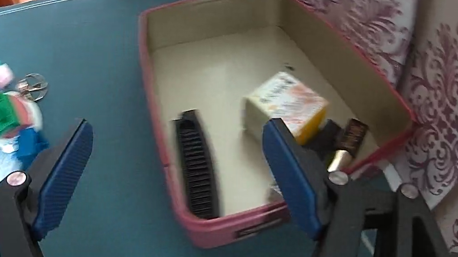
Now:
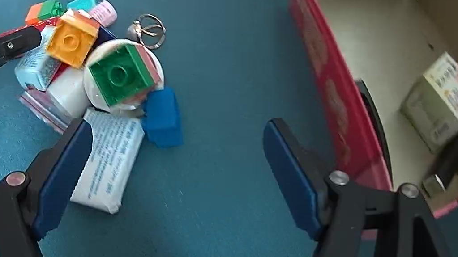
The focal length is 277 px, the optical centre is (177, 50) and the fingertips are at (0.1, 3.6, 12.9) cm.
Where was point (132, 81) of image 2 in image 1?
[4, 120]
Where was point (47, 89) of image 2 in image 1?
out of view
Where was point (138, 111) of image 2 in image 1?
[15, 145]
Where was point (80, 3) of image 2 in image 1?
out of view
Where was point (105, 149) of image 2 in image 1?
out of view
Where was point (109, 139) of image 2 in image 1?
out of view
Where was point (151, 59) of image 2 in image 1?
[25, 105]
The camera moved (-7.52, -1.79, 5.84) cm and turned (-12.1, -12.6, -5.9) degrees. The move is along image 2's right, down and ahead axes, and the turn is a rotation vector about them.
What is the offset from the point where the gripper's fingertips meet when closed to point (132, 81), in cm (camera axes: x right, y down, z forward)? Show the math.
In image 1: (4, 120)
Lens distortion: too large to triangulate
Depth by eye ≈ 17.5 cm
Right of the camera = (x − centre x) × depth / focal length = (132 − 177) × 17.5 / 277 = -2.8 cm
Down from the camera = (y − centre y) × depth / focal length = (81 − 50) × 17.5 / 277 = 2.0 cm
From the fingertips = (right, down, depth) − fingertips = (-2.8, 2.0, 17.5) − (0.1, 3.6, 12.9) = (-2.9, -1.6, 4.6) cm
Between the fingers? no
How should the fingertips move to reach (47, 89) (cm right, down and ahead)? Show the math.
In image 1: out of view, so can't triangulate
Depth by eye ≈ 20.7 cm
Right of the camera ≈ -10.6 cm
Down from the camera ≈ 3.1 cm
From the fingertips = (right, down, depth) − fingertips = (-10.6, 3.1, 20.7) − (0.1, 3.6, 12.9) = (-10.7, -0.5, 7.8) cm
Between the fingers? no
